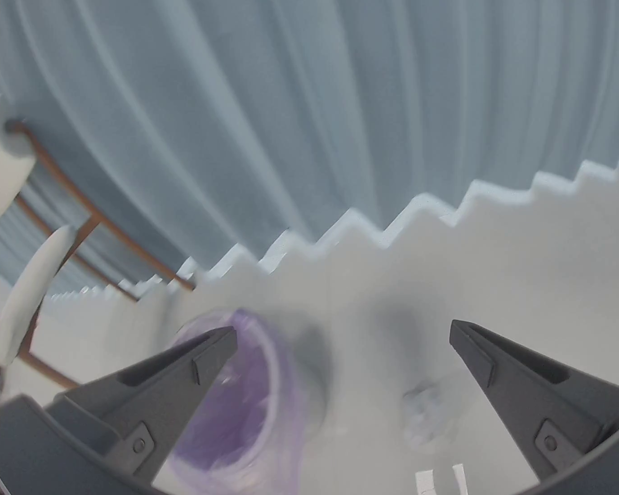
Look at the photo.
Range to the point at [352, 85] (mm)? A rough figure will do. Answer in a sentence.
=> The distance from the camera to the point at [352, 85] is 306 mm.
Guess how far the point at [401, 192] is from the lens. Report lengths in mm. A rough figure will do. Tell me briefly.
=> The point at [401, 192] is at a depth of 537 mm.
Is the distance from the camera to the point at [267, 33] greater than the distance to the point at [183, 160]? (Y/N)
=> N
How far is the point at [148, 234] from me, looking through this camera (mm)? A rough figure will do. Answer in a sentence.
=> The z-distance from the camera to the point at [148, 234] is 693 mm.
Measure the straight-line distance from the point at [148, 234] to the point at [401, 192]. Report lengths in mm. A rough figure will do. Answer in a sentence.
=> The vector from the point at [148, 234] to the point at [401, 192] has a length of 779 mm.
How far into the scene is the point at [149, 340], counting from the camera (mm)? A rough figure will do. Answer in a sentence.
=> The distance from the camera to the point at [149, 340] is 716 mm.
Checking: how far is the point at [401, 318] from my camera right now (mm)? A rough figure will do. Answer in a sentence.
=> Measured from the camera, the point at [401, 318] is 465 mm away.
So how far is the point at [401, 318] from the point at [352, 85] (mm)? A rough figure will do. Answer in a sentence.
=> distance from the point at [401, 318] to the point at [352, 85] is roughly 456 mm
